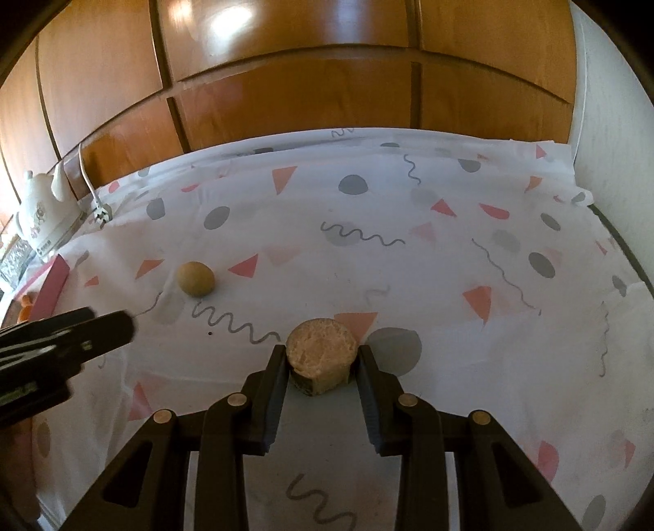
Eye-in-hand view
**Question:** How far back from the lens is point 186,216? Report lengths in metres.
**Answer:** approx. 0.242 metres

**Question:** What's the camera depth reading for point 184,388? Report lengths in metres.
**Answer:** approx. 0.118 metres

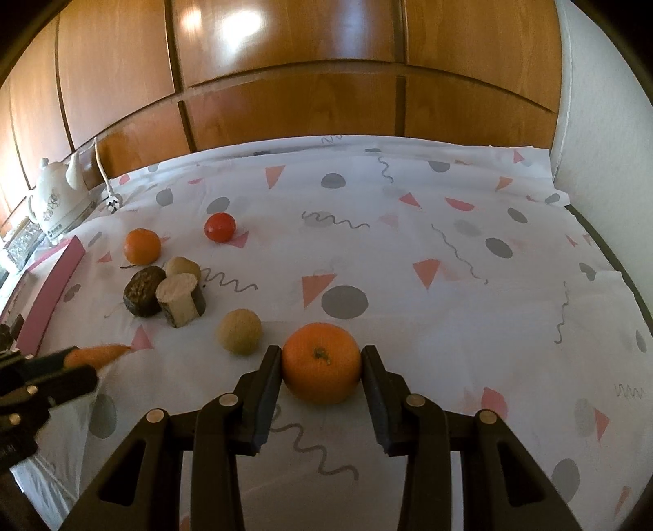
**Question:** How far back from the lens is point 509,389? Report lengths in metres.
**Answer:** approx. 0.106 metres

**Question:** What's the camera depth reading for point 413,155? Report lengths in metres.
**Answer:** approx. 0.347 metres

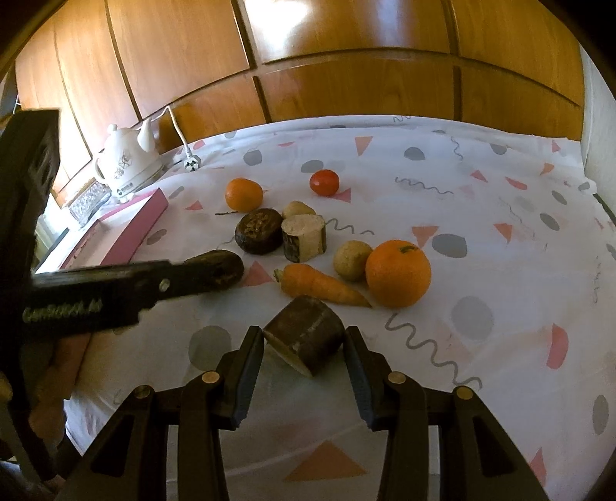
**Question:** How far back from the lens is point 482,210? Report lengths in metres.
**Answer:** approx. 0.178 metres

**Question:** What's the camera depth reading for point 295,319? Report lengths in metres.
**Answer:** approx. 0.104 metres

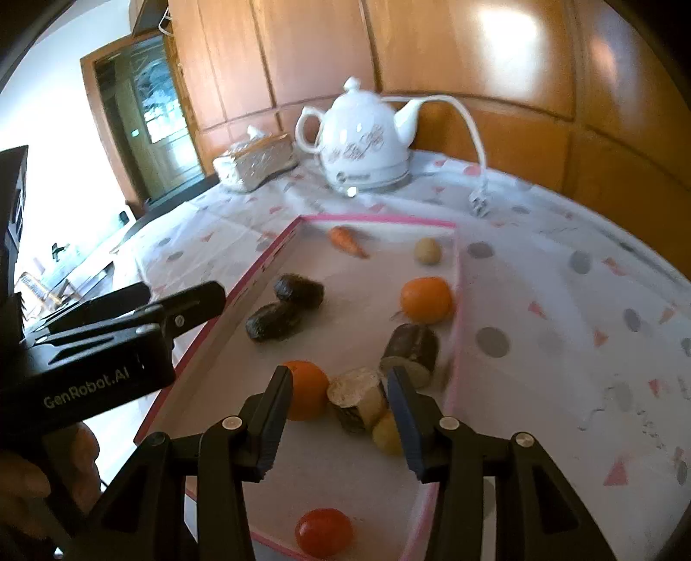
**Question:** How far back from the lens is point 540,382? Report lengths in metres.
**Answer:** approx. 0.150 metres

**Question:** What's the camera depth reading for point 390,316? Report lengths in metres.
**Answer:** approx. 0.216 metres

